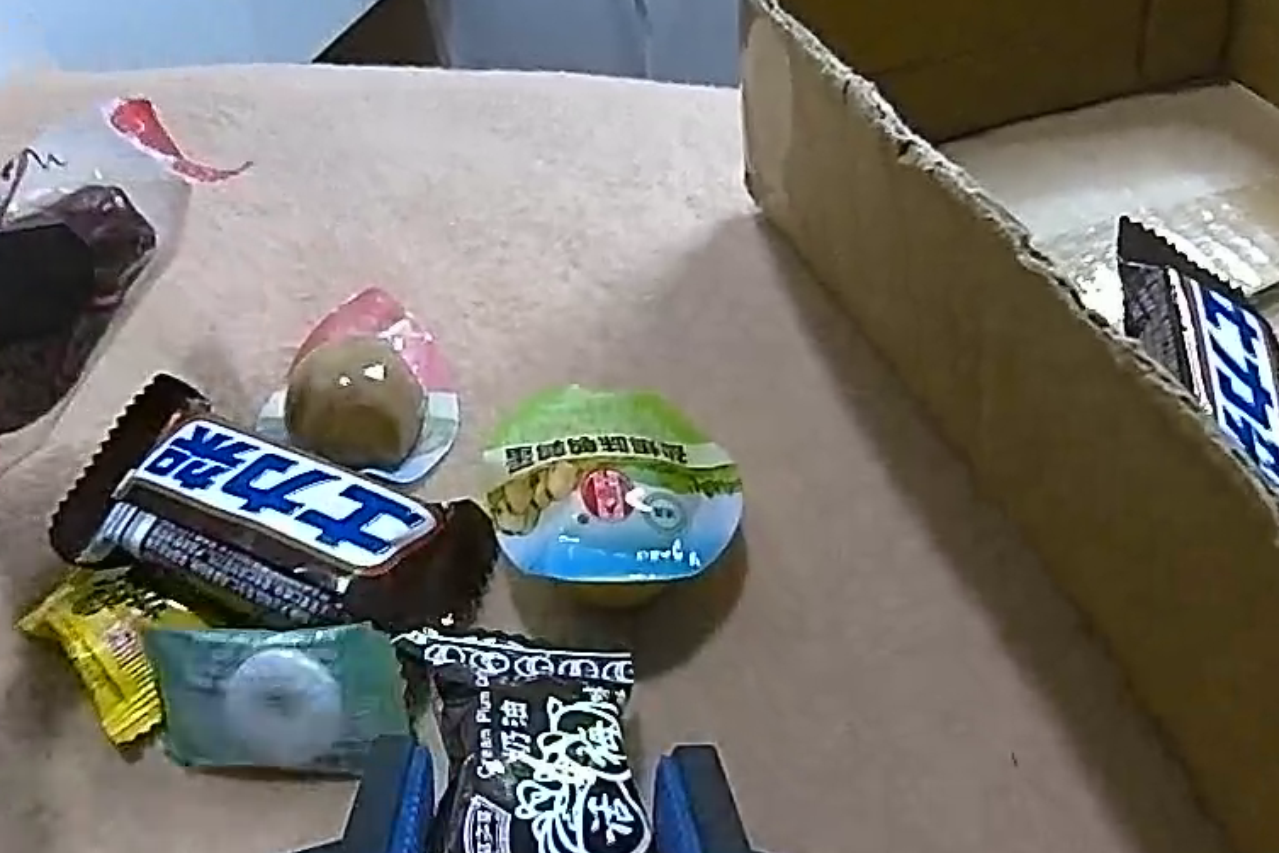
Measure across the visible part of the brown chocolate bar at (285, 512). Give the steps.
Physical size ~ 2.9 cm
Edges: (242, 617), (309, 455)
Size in the image = sqrt((309 - 242)**2 + (617 - 455)**2) = 175 px
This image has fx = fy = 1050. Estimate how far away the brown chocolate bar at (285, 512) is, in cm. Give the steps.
Distance = focal length * physical size / size in the image = 1050 * 2.9 / 175 = 17.4 cm
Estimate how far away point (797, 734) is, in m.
0.15
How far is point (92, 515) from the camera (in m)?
0.18
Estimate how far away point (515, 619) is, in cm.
16.9
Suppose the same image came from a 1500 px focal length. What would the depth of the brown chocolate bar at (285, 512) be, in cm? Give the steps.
Distance = focal length * physical size / size in the image = 1500 * 2.9 / 175 = 24.9 cm
